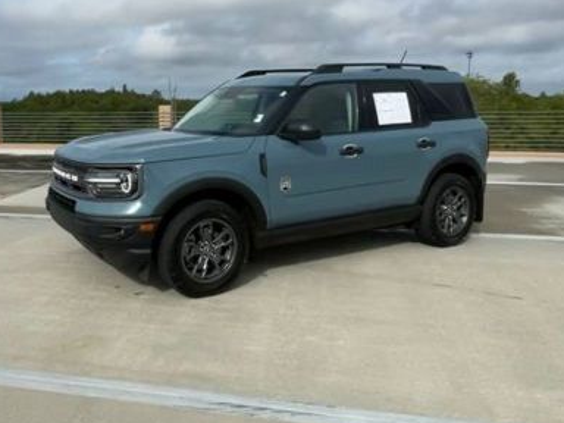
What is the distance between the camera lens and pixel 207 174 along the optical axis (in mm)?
4545

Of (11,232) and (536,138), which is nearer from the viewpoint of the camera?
(11,232)

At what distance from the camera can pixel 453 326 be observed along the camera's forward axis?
416 cm

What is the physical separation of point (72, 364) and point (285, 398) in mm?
1326

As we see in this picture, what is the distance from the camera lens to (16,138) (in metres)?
17.3

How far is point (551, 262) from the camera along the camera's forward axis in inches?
225

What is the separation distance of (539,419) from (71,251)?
14.8ft

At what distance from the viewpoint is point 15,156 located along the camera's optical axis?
51.8 ft

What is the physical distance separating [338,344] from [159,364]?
114 centimetres

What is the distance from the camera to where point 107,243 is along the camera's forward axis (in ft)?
14.3

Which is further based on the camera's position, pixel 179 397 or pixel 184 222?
pixel 184 222

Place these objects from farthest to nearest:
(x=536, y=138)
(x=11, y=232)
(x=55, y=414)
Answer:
(x=536, y=138)
(x=11, y=232)
(x=55, y=414)

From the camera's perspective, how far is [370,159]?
5423 millimetres

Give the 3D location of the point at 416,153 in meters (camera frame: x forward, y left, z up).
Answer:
(5.74, -1.30, 0.57)

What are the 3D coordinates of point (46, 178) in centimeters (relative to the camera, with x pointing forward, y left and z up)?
(1121, 453, 64)

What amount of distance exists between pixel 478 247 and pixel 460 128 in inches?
49.3

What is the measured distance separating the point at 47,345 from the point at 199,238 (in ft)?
4.41

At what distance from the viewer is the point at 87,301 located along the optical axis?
457 centimetres

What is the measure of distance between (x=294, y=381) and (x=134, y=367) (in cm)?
96

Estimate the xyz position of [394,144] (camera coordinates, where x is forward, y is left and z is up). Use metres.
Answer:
(5.59, -1.06, 0.64)

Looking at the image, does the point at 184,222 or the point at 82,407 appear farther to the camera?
the point at 184,222

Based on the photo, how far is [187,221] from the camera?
176 inches

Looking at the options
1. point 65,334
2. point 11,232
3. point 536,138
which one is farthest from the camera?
point 536,138
